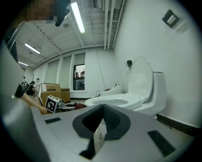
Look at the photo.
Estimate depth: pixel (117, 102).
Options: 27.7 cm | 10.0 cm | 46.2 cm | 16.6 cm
46.2 cm

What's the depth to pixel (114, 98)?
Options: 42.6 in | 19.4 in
19.4 in

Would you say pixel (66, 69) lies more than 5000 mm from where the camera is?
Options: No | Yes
No

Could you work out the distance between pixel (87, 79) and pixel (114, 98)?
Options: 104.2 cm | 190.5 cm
190.5 cm

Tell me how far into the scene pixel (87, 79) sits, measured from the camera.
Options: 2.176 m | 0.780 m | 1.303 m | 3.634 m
2.176 m

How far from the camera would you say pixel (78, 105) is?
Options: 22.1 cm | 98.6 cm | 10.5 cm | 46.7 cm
22.1 cm

